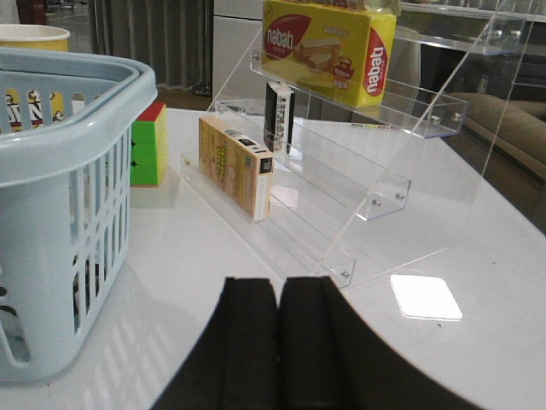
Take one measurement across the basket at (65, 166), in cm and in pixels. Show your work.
Actual size ~ 24.3 cm
Edge pixels: (78, 54), (78, 351)
Apparent size = 351 - 54 = 297 px
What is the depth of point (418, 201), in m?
0.591
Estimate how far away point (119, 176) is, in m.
0.332
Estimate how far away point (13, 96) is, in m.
0.374
